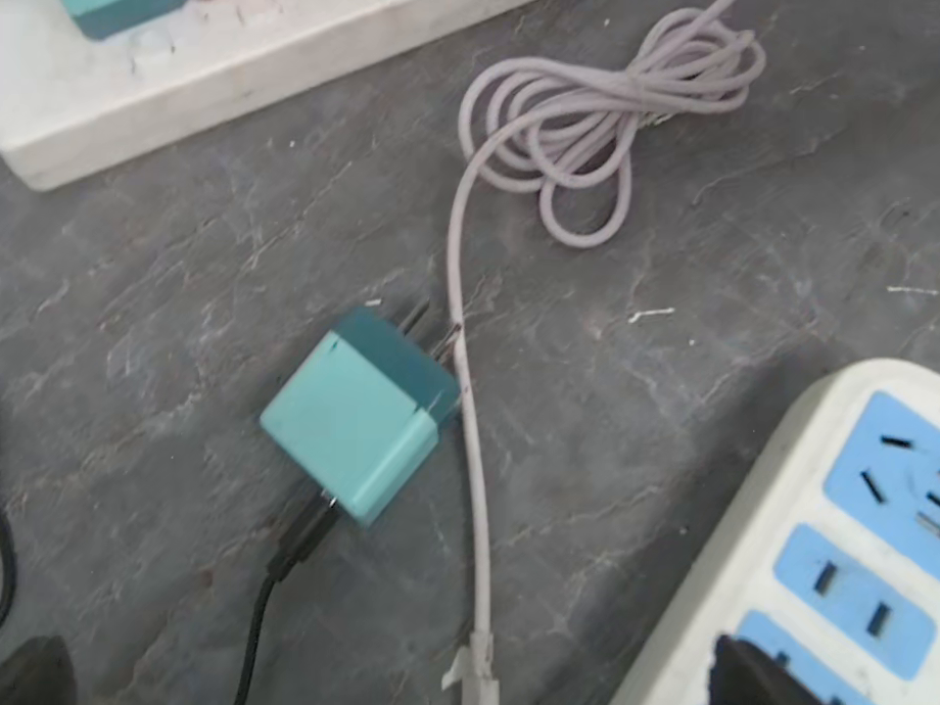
Q1. From the camera's view, which side of the teal plug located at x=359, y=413 should I push, left or right, to slide it away from the long power strip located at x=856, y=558?
A1. right

Q2. With zero at the image's left edge, would a horizontal ruler reading at the teal plug exceed one at the long power strip?
A2. no

